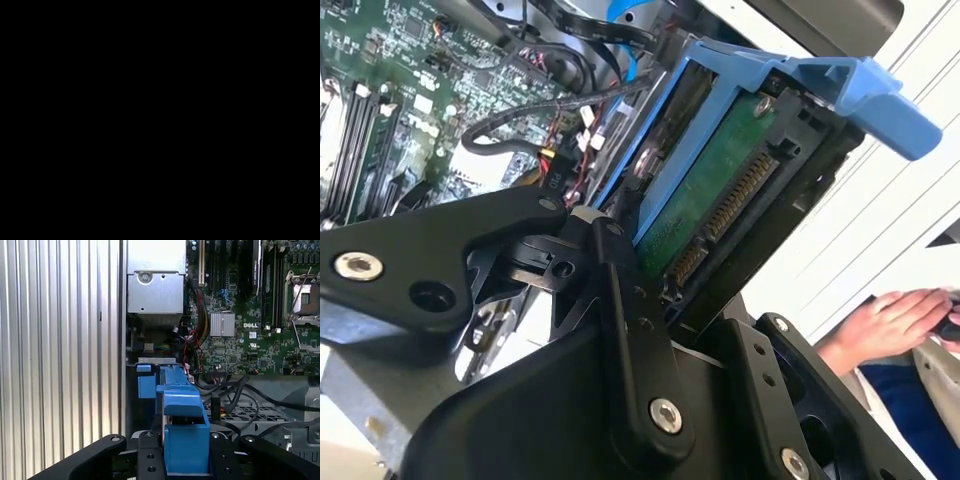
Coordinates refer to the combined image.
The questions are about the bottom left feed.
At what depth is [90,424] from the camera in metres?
0.40

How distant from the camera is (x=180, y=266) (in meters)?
0.22

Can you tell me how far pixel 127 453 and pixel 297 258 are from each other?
1.456ft

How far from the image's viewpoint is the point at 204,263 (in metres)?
0.36

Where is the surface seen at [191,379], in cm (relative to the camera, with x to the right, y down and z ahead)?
(5.2, 2.8, 32.5)

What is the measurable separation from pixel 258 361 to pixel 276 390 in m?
0.07

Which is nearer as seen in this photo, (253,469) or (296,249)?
(253,469)

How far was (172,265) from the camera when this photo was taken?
8.66 inches

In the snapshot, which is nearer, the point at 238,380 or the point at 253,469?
the point at 253,469

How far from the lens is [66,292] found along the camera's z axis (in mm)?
383

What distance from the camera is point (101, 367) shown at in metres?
0.39

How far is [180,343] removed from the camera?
322mm

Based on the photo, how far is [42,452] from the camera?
395mm

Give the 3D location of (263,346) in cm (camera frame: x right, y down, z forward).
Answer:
(19.5, -3.1, 36.9)

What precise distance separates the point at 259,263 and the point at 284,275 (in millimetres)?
102

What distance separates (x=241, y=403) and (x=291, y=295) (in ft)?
0.73

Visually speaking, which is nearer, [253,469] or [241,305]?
[253,469]

